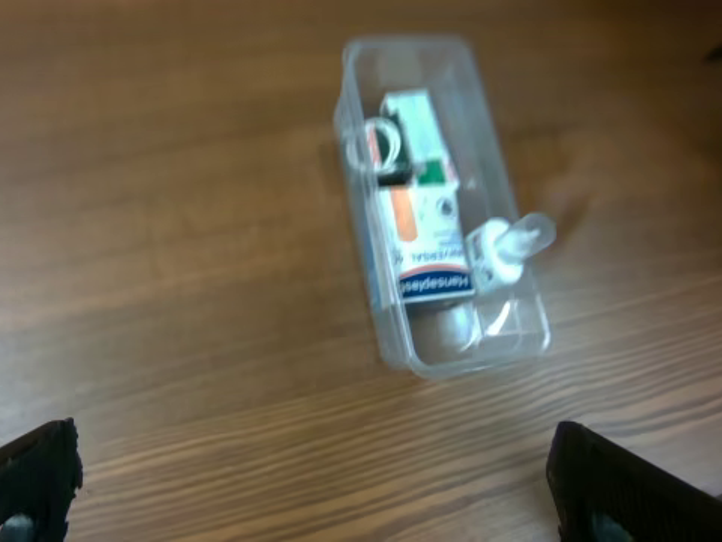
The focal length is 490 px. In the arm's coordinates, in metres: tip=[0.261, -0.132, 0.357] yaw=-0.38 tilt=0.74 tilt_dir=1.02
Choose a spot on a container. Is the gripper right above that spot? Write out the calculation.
Container: at (461, 336)
Spot straight below the gripper: (250, 414)
Gap right in the picture: about 0.209 m
Gap up in the picture: about 0.078 m
Picture right, in the arm's axes = (cos(yaw), sin(yaw)) = (cos(-0.38), sin(-0.38)) = (0.929, -0.371)
Picture up, in the arm's axes = (-sin(yaw), cos(yaw)) = (0.371, 0.929)
Move = gap right * picture right + gap up * picture up = 0.209 * (0.929, -0.371) + 0.078 * (0.371, 0.929) = (0.223, -0.005) m
Target = tip + move = (0.261, -0.132) + (0.223, -0.005) = (0.484, -0.137) m
Length of the move = sqrt(0.223^2 + (-0.005)^2) = 0.223 m
Lined up (within 0.02 m)? 0.223 >= 0.02, so no
